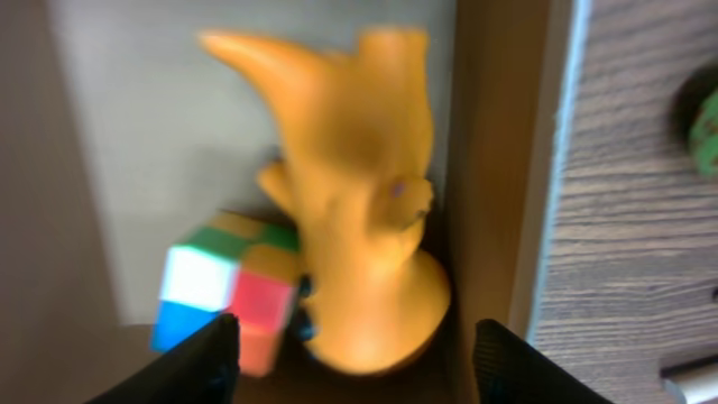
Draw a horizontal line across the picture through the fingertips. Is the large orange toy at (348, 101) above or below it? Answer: above
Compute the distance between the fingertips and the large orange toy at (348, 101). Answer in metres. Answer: roughly 0.072 metres
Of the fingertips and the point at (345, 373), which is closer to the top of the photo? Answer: the fingertips
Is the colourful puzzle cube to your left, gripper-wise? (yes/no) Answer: yes
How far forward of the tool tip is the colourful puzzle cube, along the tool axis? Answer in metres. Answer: roughly 0.049 metres
